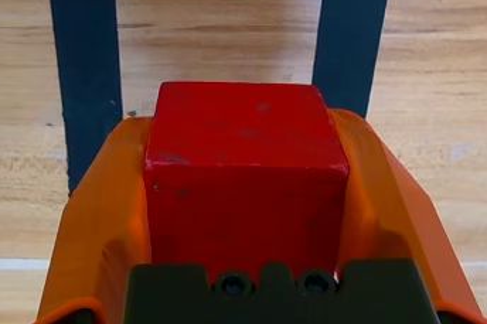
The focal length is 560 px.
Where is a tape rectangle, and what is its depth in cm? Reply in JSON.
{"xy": [92, 43], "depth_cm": 17.5}
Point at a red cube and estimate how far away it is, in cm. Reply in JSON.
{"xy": [245, 173], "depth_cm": 11.1}
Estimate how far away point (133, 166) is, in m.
0.116
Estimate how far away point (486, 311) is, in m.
0.233
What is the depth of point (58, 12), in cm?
17.0
